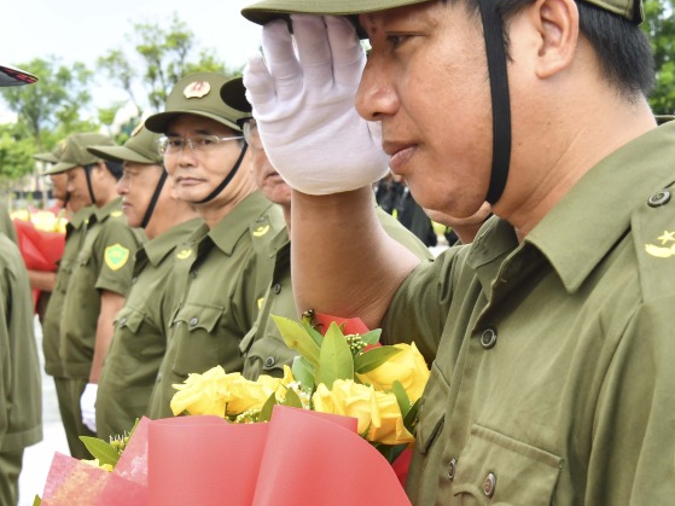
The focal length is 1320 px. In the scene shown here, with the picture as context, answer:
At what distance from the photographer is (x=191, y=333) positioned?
17.4 ft

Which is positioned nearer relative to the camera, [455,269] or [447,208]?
[447,208]

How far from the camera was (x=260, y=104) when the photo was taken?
91.4 inches

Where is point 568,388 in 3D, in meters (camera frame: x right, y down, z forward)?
(0.27, 0.16, 1.61)

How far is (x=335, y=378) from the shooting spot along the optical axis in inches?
80.0

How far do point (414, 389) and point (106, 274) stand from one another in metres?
5.98

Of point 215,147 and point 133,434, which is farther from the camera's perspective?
point 215,147

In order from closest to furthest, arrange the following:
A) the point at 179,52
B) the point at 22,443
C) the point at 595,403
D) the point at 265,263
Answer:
1. the point at 595,403
2. the point at 265,263
3. the point at 22,443
4. the point at 179,52

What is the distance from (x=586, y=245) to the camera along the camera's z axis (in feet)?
5.58

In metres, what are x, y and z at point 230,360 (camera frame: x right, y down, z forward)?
(-0.42, 0.42, 5.20)

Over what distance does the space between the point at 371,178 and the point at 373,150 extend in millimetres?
71

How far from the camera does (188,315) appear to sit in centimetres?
534

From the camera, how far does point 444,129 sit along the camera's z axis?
187cm

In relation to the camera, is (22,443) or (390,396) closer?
(390,396)

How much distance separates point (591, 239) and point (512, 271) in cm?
14

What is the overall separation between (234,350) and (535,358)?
357cm

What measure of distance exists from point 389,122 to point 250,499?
583mm

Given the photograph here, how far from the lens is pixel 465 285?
216 cm

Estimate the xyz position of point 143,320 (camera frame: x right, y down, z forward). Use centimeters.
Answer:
(-93, 32, 630)

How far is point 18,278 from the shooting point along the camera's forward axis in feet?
22.3

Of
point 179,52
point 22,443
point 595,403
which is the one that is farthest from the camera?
point 179,52

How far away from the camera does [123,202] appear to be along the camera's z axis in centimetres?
796

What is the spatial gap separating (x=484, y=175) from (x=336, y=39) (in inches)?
19.6
